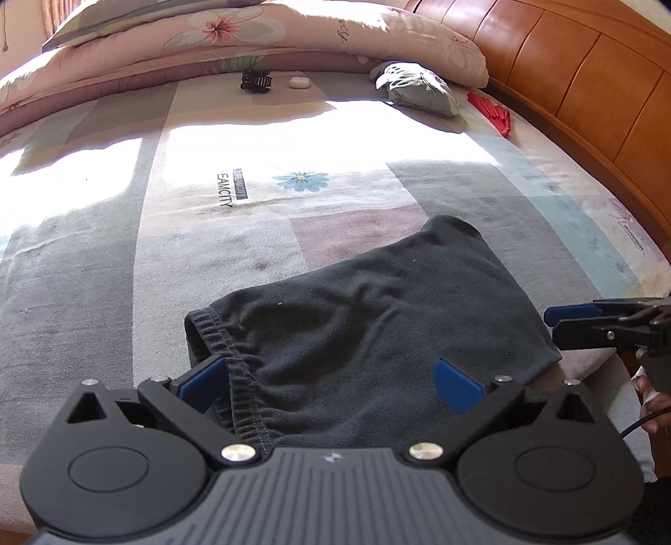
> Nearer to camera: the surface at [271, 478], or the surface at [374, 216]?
surface at [271, 478]
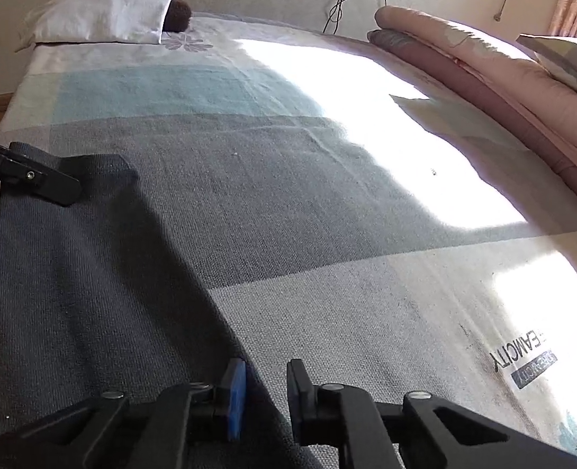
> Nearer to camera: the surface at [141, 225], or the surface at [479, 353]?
surface at [141, 225]
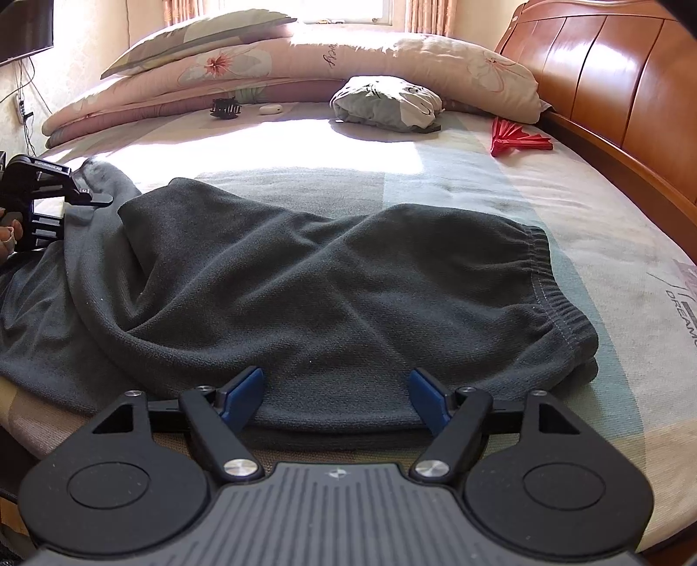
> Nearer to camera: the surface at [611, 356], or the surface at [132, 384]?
surface at [132, 384]
